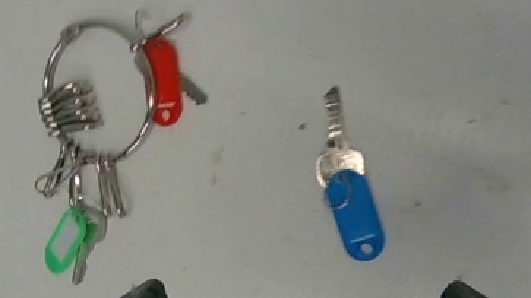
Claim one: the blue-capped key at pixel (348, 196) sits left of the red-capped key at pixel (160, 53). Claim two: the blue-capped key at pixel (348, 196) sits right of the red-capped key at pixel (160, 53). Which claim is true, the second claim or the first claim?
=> The second claim.
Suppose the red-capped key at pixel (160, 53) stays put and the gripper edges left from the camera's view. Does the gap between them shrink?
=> Yes.
